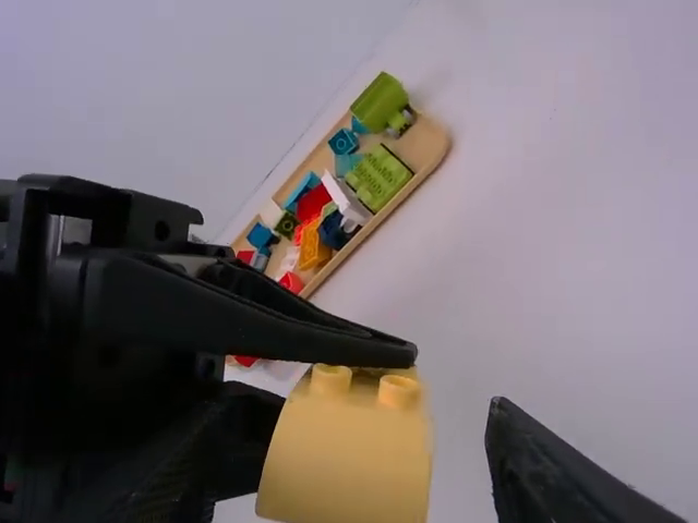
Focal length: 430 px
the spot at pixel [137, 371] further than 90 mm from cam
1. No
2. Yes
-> 2.
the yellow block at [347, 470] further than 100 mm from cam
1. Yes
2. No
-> 2.
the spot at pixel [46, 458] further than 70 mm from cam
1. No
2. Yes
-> 2.
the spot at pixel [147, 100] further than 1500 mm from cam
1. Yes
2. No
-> 2.
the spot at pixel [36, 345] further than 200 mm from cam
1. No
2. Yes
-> 1.
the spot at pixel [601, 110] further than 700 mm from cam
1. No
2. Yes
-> 1.
